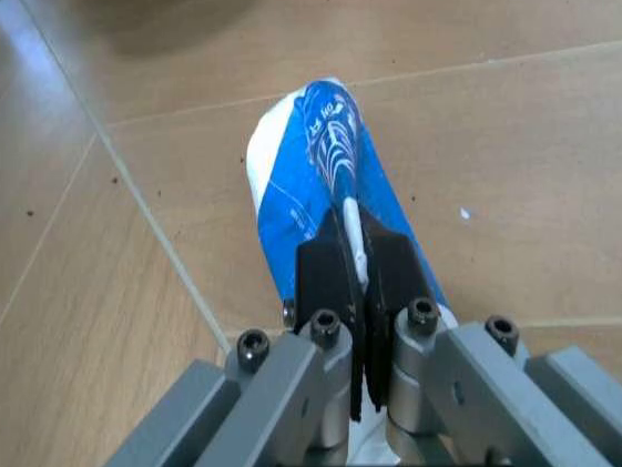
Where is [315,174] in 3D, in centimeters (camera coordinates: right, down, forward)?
(0.2, -1.9, 15.8)

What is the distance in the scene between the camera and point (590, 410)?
2.56 inches

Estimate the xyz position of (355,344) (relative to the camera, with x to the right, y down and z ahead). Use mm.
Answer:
(11, 21, 94)

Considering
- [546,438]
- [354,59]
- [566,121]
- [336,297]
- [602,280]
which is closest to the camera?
[546,438]

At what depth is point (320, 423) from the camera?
0.287 feet

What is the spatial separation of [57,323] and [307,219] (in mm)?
171

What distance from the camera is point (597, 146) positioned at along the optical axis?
19.8cm

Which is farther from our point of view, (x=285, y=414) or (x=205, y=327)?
(x=205, y=327)

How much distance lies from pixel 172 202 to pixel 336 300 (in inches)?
7.25

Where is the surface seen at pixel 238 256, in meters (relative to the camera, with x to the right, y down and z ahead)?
(-0.043, 0.010, 0.213)

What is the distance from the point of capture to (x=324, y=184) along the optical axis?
0.151 meters

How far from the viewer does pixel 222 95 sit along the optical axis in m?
0.294

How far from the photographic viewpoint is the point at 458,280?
0.589 ft

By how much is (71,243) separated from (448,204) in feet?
0.815

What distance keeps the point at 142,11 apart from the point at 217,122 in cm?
21.4

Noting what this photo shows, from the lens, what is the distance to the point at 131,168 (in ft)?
0.900

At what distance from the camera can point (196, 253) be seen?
221mm

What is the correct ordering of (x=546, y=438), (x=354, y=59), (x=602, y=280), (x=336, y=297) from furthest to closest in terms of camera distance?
(x=354, y=59), (x=602, y=280), (x=336, y=297), (x=546, y=438)

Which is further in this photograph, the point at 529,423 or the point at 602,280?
the point at 602,280

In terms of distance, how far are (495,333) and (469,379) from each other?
1.6 centimetres

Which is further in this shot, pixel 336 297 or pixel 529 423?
pixel 336 297

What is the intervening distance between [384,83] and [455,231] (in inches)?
4.23

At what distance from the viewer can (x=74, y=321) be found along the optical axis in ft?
0.705
